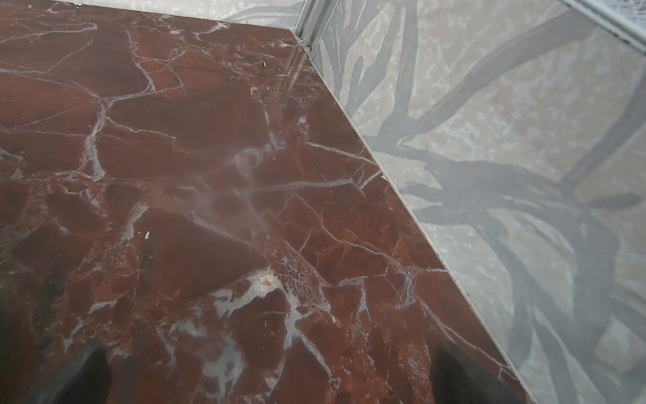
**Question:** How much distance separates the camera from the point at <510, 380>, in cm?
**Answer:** 29.5 centimetres

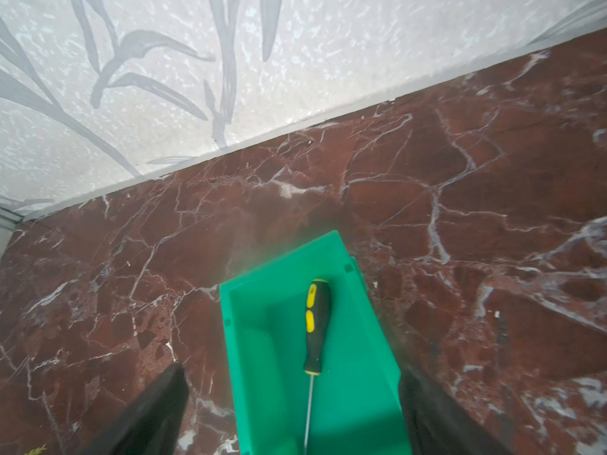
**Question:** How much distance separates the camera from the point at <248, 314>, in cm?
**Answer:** 24.9 centimetres

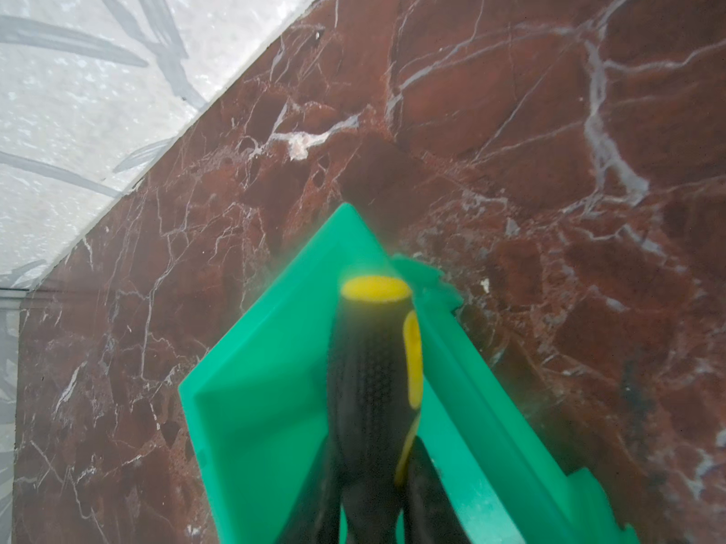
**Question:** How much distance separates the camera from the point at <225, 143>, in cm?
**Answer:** 28.2 centimetres

